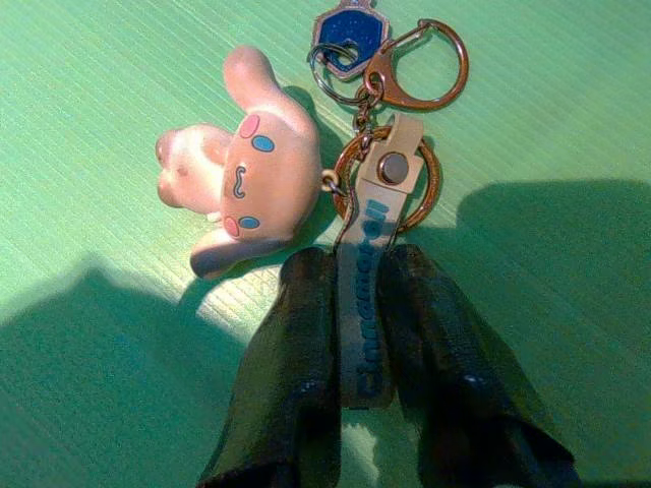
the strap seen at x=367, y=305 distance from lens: 0.084 m
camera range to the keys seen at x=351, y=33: 0.114 m
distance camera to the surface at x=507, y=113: 0.112 m
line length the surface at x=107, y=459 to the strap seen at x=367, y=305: 0.085 m
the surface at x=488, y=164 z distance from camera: 0.111 m
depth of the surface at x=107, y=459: 0.110 m
